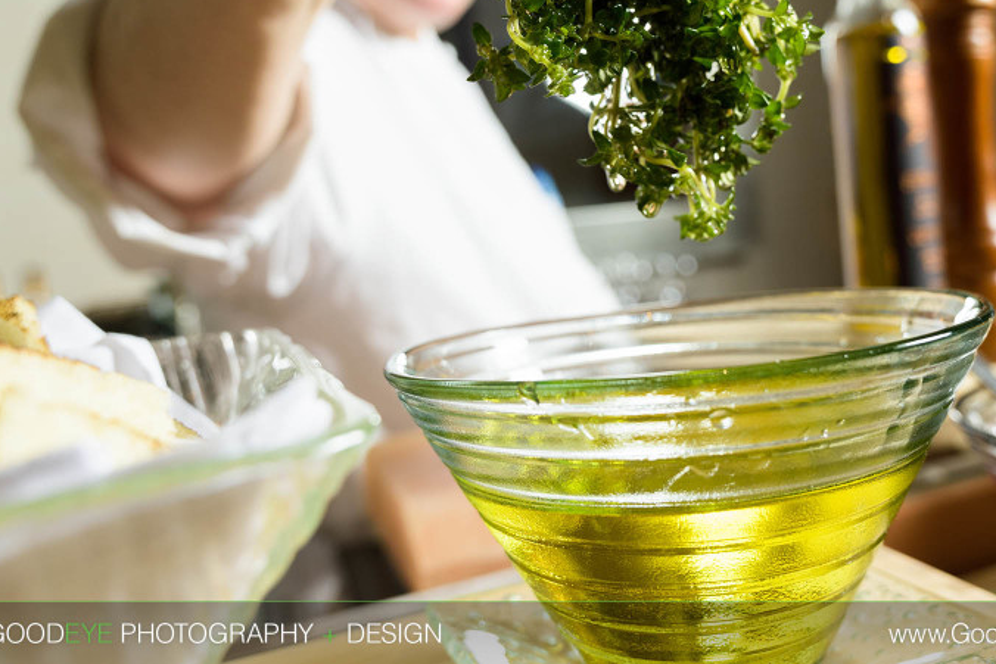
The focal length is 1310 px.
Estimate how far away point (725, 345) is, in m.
0.531
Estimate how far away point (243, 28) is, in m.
0.742
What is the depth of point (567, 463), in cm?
42.6
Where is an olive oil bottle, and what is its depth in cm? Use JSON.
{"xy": [878, 80], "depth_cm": 74.6}
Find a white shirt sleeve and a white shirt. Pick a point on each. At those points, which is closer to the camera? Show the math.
White shirt sleeve: pixel (123, 195), depth ≈ 81.6 cm
White shirt: pixel (335, 200), depth ≈ 98.6 cm
Compare the depths: 81.6 < 98.6
Closer to the camera: white shirt sleeve
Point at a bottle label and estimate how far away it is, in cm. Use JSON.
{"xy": [912, 161], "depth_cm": 74.7}
